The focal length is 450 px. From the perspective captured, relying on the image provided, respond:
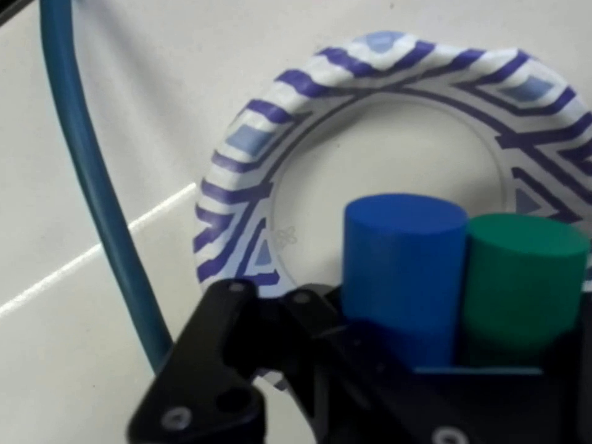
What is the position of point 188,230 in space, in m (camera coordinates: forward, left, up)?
(0.193, 0.044, -0.004)

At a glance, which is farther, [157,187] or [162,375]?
[157,187]

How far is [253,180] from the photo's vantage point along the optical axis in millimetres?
154

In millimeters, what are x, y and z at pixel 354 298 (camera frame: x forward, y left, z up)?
(117, -15, -20)

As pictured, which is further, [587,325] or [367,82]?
[367,82]

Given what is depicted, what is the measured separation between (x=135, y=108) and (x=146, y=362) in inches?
4.71

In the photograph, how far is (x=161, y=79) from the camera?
0.169 metres

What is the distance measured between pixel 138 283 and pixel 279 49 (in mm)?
93

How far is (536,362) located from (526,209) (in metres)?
0.087

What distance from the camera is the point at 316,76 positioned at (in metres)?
0.127

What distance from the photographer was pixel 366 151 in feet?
0.579

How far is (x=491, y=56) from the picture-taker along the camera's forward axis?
12.5cm

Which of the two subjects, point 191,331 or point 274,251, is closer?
point 191,331

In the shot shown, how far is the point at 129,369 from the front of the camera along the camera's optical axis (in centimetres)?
22.3

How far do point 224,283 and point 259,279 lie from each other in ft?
0.164

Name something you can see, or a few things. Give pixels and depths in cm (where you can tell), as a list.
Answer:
- blue cylindrical block (403, 272): 10.8 cm
- green cylindrical block (525, 290): 10.6 cm
- teal cable (85, 148)
- round plate (246, 141): 14.0 cm

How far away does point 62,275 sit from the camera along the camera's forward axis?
0.667 ft

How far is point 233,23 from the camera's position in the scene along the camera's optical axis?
6.34 inches
